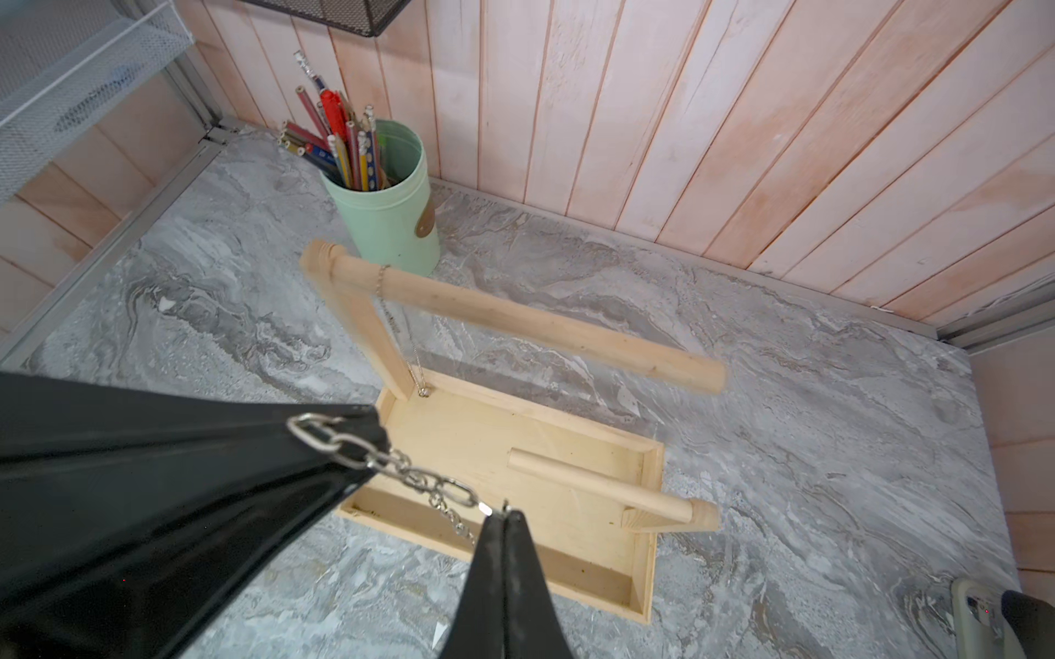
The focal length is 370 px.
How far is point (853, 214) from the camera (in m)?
0.42
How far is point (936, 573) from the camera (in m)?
0.38
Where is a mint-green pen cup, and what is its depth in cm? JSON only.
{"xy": [390, 218], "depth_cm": 39.4}
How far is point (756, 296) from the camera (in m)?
0.51
